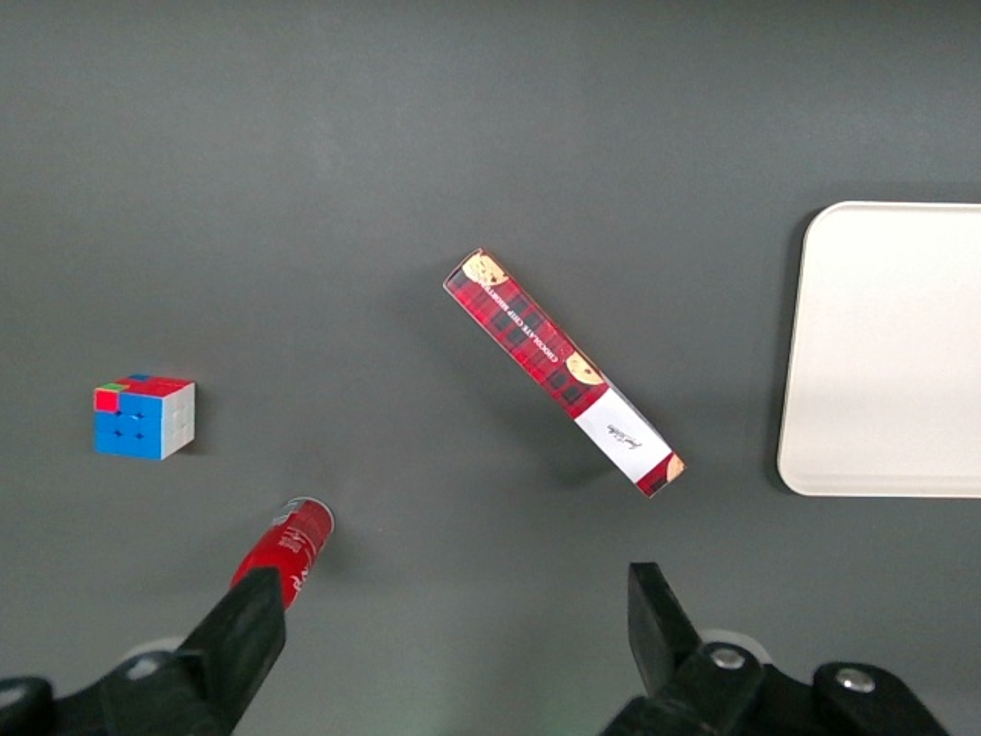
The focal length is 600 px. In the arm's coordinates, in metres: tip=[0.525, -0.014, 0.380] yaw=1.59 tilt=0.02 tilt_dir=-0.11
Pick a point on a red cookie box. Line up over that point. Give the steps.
Red cookie box: at (563, 371)
Where the gripper would land: (480, 357)
Error right in the image ≈ 0.064 m
Error up in the image ≈ 0.002 m
Image right, in the arm's axes = (cos(yaw), sin(yaw)) = (cos(1.59), sin(1.59)) = (-0.019, 1.000)
Image up, in the arm's axes = (-sin(yaw), cos(yaw)) = (-1.000, -0.019)
Move = error right · image right + error up · image up = 0.064 · (-0.019, 1.000) + 0.002 · (-1.000, -0.019) = (-0.003, 0.064) m
Target = tip + move = (0.525, -0.014) + (-0.003, 0.064) = (0.522, 0.050) m
Distance to move = √((-0.003)² + 0.064²) = 0.064 m
Lined up before the move (within 0.02 m)? 0.064 ≥ 0.02, so no
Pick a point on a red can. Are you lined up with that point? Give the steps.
Red can: at (288, 546)
Where the gripper would land: (480, 357)
Error right in the image ≈ -0.154 m
Error up in the image ≈ -0.140 m
Image right, in the arm's axes = (cos(yaw), sin(yaw)) = (cos(1.59), sin(1.59)) = (-0.019, 1.000)
Image up, in the arm's axes = (-sin(yaw), cos(yaw)) = (-1.000, -0.019)
Move = error right · image right + error up · image up = -0.154 · (-0.019, 1.000) + (-0.140) · (-1.000, -0.019) = (0.143, -0.151) m
Target = tip + move = (0.525, -0.014) + (0.143, -0.151) = (0.668, -0.165) m
Distance to move = √(0.143² + (-0.151)²) = 0.208 m
Lined up (within 0.02 m)? 0.208 ≥ 0.02, so no
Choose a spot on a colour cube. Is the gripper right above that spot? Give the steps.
Colour cube: at (146, 417)
Where the gripper would land: (480, 357)
Error right in the image ≈ -0.276 m
Error up in the image ≈ -0.041 m
Image right, in the arm's axes = (cos(yaw), sin(yaw)) = (cos(1.59), sin(1.59)) = (-0.019, 1.000)
Image up, in the arm's axes = (-sin(yaw), cos(yaw)) = (-1.000, -0.019)
Move = error right · image right + error up · image up = -0.276 · (-0.019, 1.000) + (-0.041) · (-1.000, -0.019) = (0.046, -0.275) m
Target = tip + move = (0.525, -0.014) + (0.046, -0.275) = (0.571, -0.289) m
Distance to move = √(0.046² + (-0.275)²) = 0.279 m
Lined up (within 0.02 m)? 0.279 ≥ 0.02, so no
